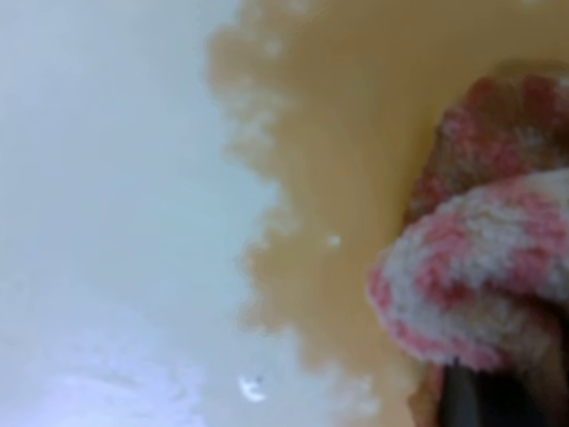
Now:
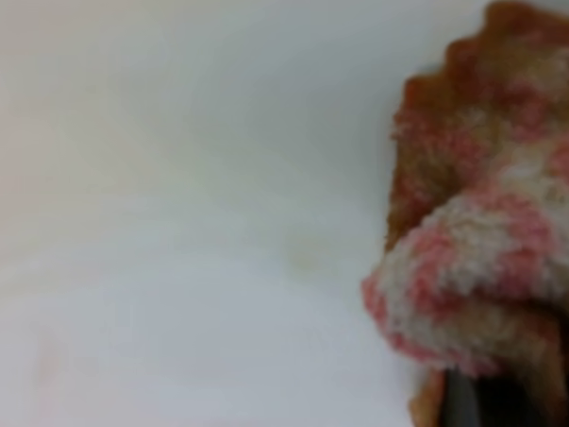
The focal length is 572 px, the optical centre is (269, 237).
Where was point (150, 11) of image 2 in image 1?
out of view
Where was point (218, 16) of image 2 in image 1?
out of view
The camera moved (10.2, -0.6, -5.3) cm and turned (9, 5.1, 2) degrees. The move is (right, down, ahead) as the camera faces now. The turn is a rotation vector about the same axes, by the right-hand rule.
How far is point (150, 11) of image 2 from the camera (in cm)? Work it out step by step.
In image 1: out of view, so can't triangulate
Depth: about 16.7 cm
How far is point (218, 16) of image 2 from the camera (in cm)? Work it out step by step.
In image 1: out of view, so can't triangulate
Depth: about 16.3 cm
